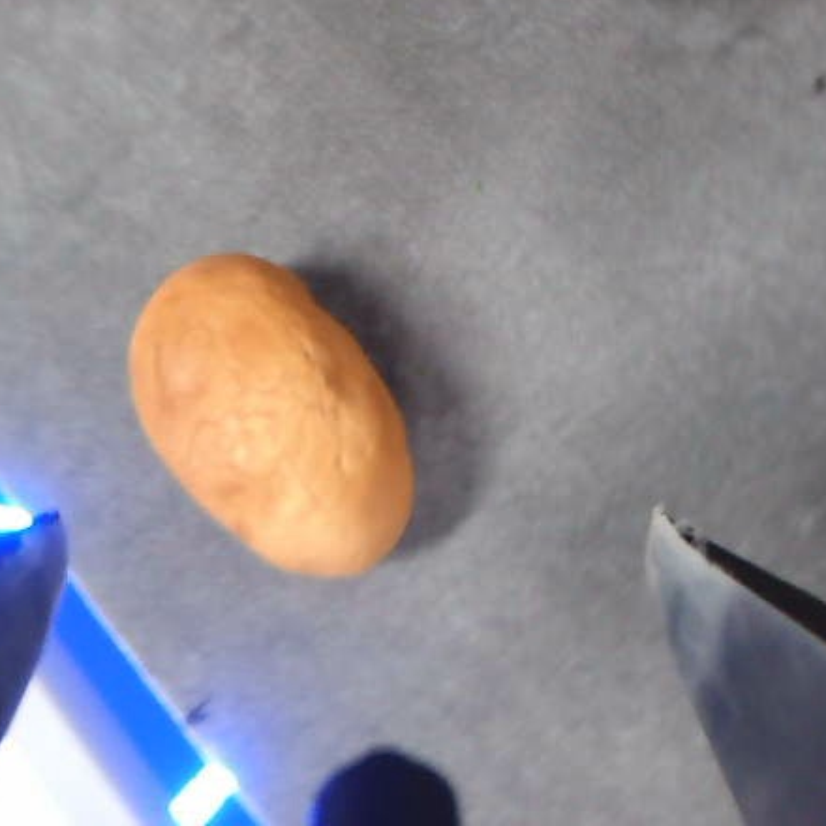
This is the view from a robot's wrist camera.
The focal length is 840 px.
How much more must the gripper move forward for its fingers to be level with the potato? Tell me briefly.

Roughly 3.3 in.

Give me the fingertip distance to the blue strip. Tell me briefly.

The fingertips are 2.0 in from the blue strip.

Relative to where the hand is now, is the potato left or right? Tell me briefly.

Left, I think.

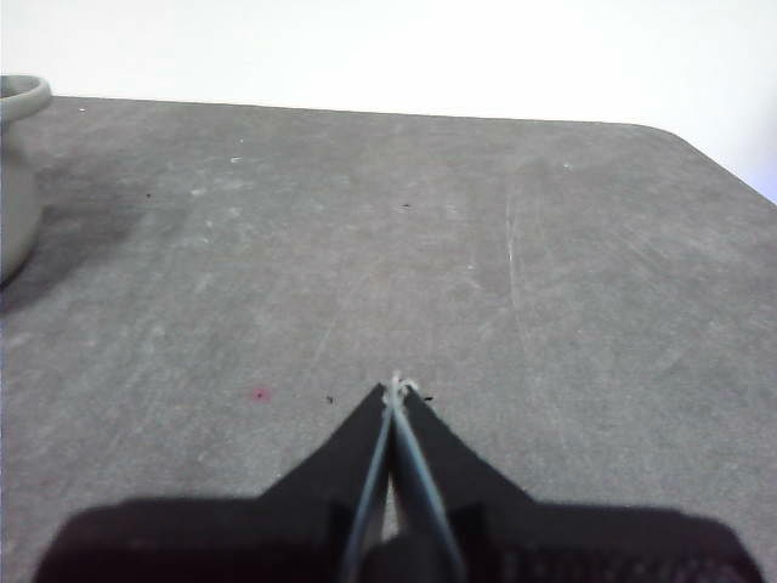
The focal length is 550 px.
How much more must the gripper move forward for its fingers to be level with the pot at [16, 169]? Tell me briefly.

Roughly 9.2 in.

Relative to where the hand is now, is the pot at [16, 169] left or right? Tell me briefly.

Left, I think.

